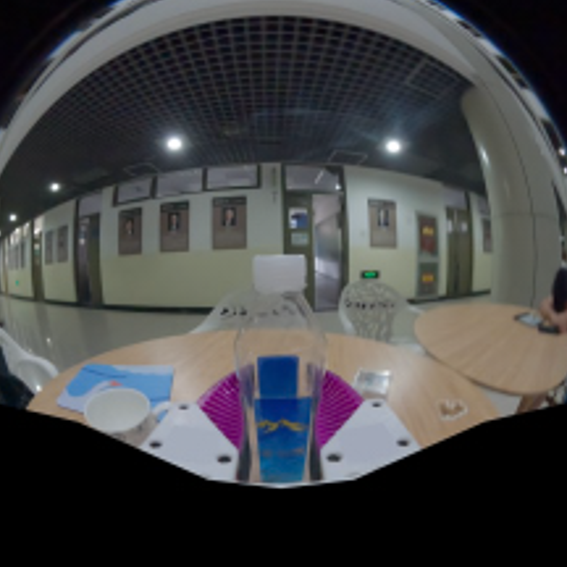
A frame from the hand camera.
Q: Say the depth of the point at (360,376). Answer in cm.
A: Roughly 56.4 cm.
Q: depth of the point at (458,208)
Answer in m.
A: Roughly 4.078 m.
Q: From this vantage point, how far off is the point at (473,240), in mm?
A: Roughly 4168 mm.
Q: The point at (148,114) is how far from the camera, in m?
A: Roughly 1.757 m.
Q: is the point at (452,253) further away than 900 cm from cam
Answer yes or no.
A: No.
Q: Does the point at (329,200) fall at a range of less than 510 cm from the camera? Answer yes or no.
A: Yes.
